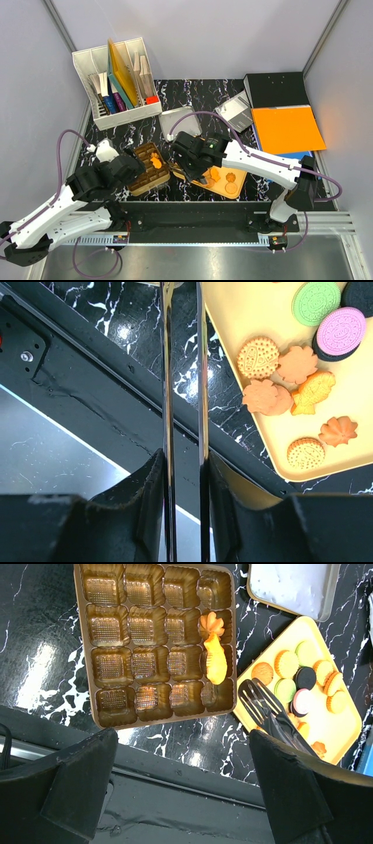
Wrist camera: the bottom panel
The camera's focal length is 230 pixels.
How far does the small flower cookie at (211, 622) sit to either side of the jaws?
Close to 3.1 cm to the right.
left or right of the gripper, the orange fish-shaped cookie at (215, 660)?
The answer is right.
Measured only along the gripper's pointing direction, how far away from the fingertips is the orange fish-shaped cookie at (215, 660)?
Estimated 13.9 cm.
